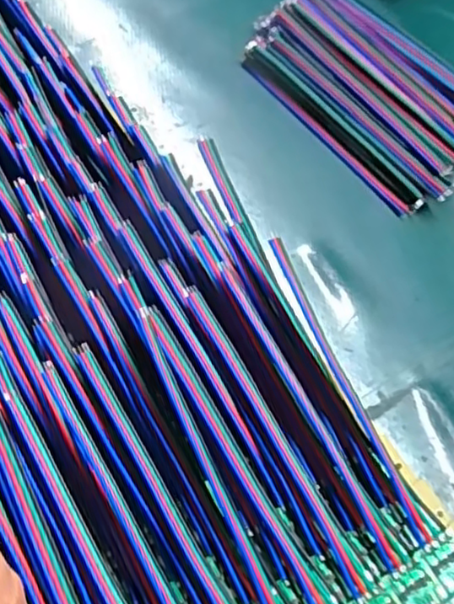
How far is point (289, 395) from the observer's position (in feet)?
0.660

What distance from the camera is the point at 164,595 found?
17.8 centimetres

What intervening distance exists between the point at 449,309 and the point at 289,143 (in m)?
0.094

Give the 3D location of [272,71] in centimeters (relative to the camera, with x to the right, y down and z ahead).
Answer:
(1.8, -10.1, 27.9)

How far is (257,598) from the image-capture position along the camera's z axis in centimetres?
17.9

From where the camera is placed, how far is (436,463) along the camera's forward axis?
239 millimetres

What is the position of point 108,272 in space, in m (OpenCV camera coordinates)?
(-0.037, -0.009, 0.193)

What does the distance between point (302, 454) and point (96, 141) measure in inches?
4.72

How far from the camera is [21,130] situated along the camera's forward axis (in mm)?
215

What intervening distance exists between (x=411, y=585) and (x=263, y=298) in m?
0.090

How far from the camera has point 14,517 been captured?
0.568 feet

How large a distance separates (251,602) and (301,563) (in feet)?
0.057

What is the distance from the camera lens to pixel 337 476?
0.194 m

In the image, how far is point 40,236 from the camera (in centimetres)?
19.3

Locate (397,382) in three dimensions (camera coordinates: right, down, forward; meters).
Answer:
(0.061, 0.029, 0.247)

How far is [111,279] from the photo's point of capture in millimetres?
193

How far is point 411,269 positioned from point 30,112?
0.521 ft
